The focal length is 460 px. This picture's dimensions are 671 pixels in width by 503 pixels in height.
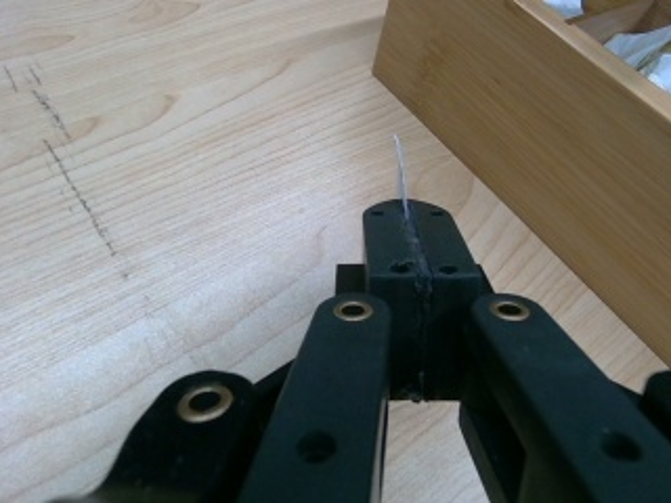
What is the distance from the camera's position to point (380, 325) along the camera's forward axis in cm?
7.3

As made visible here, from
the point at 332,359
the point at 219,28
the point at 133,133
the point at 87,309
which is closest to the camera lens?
the point at 332,359

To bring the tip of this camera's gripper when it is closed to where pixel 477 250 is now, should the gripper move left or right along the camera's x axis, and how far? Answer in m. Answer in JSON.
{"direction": "right", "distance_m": 0.046}

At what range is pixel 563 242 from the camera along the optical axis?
18.6 centimetres

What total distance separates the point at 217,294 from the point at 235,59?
13.2cm

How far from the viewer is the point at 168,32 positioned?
23.8cm

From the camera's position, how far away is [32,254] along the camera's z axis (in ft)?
0.536

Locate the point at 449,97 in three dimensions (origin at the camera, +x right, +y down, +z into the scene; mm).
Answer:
(52, -71, 205)

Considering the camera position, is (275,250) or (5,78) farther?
(5,78)

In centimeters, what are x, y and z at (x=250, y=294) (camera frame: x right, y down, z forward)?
(-3.0, 1.5, 16.5)

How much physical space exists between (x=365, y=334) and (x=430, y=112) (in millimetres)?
174

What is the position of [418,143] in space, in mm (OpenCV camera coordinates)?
(41, -53, 219)

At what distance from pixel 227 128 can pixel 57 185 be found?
0.070m

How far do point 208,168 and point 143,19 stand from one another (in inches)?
4.20

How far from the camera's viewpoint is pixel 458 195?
20.3cm

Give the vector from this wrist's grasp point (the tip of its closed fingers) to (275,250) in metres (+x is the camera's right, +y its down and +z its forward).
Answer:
(-0.036, 0.004, 0.069)

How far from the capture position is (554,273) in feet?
0.611

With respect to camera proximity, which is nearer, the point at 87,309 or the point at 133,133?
the point at 87,309

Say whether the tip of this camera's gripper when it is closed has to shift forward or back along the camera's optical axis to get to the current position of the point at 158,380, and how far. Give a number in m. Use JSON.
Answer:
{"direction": "forward", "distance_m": 0.039}

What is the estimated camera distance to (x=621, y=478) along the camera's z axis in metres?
0.042

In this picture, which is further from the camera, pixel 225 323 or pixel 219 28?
pixel 219 28

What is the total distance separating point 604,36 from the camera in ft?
0.578

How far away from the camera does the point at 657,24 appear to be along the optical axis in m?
0.186

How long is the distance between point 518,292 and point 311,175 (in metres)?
0.100

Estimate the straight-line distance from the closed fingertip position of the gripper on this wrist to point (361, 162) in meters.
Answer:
0.106

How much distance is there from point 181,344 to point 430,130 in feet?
0.497

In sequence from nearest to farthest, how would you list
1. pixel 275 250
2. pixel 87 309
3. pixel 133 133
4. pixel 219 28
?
pixel 87 309, pixel 275 250, pixel 133 133, pixel 219 28
